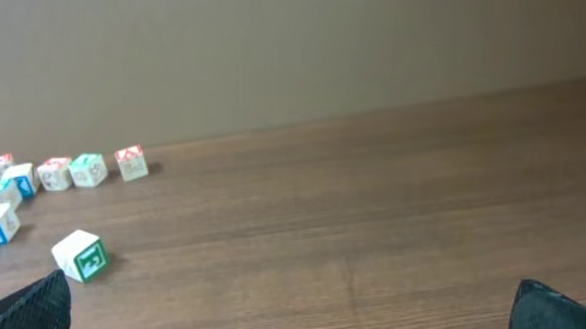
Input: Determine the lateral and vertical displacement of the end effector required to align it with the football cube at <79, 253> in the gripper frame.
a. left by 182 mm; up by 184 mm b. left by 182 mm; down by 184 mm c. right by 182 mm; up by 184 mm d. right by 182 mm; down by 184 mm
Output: b
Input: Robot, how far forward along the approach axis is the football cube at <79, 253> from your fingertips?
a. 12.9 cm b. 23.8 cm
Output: b
